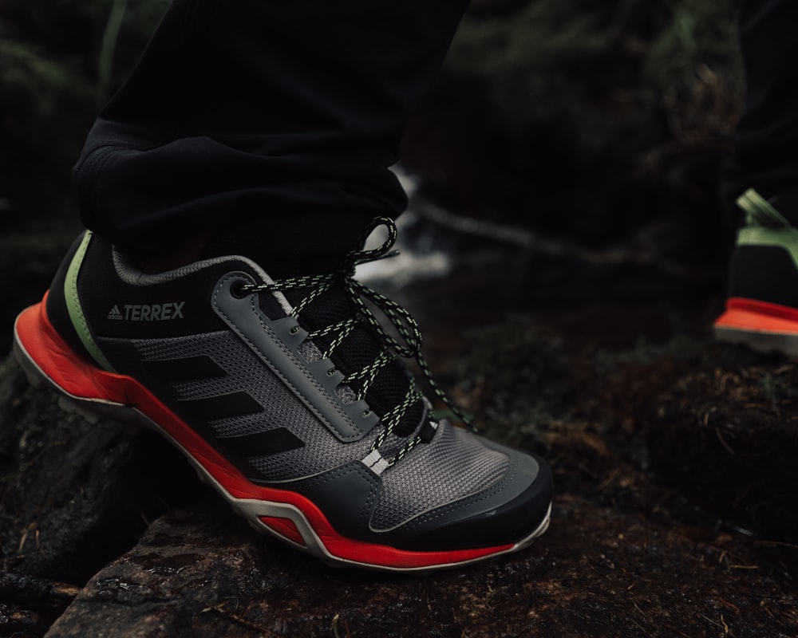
[INFO] the white outsole at x=241, y=506 maximum length: 0.284m
[INFO] the adidas terrex shoe at x=286, y=403 real-world length: 0.278m
